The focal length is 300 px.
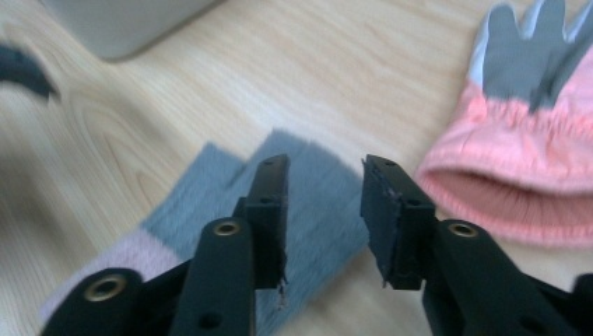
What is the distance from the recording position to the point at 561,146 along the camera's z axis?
0.466ft

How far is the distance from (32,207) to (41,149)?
0.050 m

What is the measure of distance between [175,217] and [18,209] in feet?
0.368

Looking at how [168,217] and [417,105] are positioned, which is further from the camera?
[417,105]

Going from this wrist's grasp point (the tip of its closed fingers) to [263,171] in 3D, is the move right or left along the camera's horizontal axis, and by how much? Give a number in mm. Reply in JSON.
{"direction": "left", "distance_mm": 19}

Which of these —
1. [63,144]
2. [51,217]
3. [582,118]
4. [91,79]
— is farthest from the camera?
[91,79]

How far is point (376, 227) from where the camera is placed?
0.091 meters

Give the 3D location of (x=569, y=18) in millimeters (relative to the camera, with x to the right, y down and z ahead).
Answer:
(230, -126, 254)

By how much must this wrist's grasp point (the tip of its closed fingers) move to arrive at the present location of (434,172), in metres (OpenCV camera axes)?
(0.066, -0.006, 0.051)

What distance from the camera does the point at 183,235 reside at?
181 millimetres

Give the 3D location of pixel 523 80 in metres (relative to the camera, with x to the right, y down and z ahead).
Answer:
(0.133, -0.051, 0.175)

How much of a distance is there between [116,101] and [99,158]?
55mm

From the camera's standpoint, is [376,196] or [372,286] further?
[372,286]

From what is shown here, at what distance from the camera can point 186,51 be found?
0.270 meters

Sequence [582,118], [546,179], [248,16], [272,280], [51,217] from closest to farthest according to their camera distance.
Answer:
[272,280], [546,179], [582,118], [51,217], [248,16]

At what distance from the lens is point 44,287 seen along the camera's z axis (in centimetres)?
17.5

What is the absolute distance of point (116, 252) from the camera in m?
0.182

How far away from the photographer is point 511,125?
157mm

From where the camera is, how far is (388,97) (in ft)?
0.745

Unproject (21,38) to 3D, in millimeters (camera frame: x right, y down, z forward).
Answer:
(-271, -129, 299)

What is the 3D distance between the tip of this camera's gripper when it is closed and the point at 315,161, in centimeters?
8.2

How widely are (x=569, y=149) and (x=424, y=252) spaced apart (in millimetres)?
118

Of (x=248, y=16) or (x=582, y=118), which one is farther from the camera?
(x=248, y=16)

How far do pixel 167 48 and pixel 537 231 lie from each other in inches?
11.96

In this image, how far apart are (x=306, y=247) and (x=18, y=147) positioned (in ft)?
0.764

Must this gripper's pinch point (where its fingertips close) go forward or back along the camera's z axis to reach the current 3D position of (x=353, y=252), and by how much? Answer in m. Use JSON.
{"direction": "forward", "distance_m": 0.052}

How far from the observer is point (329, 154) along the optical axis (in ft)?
0.652
